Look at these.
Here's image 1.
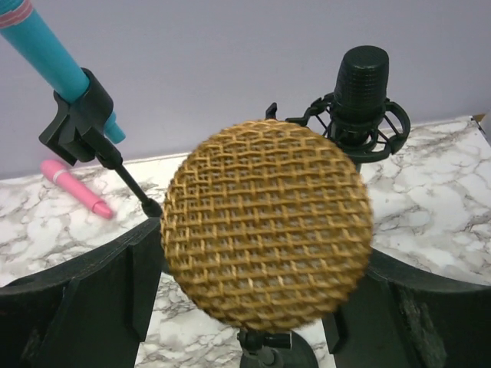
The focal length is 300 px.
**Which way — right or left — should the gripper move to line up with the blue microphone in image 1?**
left

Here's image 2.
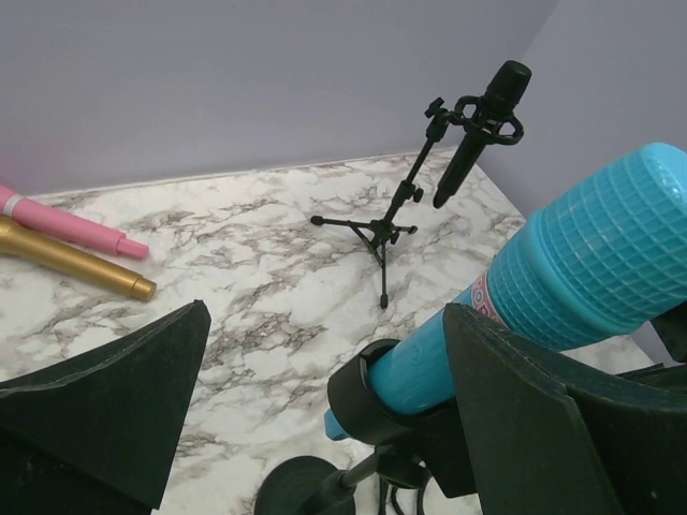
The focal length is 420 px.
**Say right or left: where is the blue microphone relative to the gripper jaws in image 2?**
right

